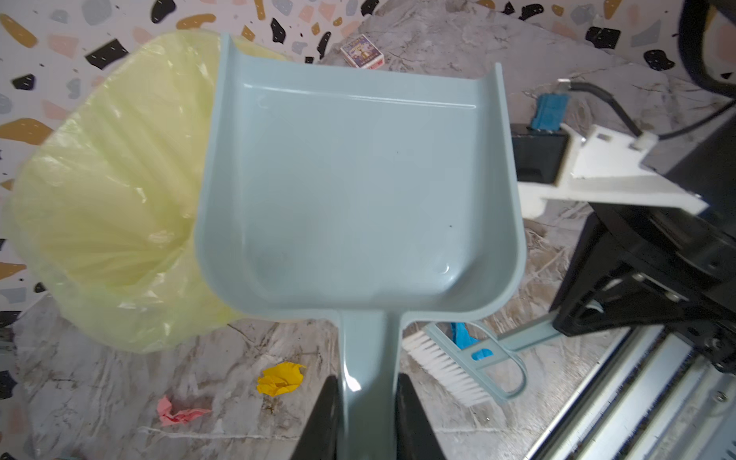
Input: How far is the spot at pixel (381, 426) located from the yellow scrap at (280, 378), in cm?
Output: roughly 34.3 centimeters
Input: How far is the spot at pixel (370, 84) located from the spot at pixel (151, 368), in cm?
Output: roughly 52.2 centimeters
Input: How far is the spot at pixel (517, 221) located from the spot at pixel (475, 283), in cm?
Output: roughly 2.9 centimeters
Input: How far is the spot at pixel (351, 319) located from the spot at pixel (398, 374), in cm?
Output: roughly 2.3 centimeters
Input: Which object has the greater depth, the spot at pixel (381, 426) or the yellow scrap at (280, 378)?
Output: That would be the yellow scrap at (280, 378).
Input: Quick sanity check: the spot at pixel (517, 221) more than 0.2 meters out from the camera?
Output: no
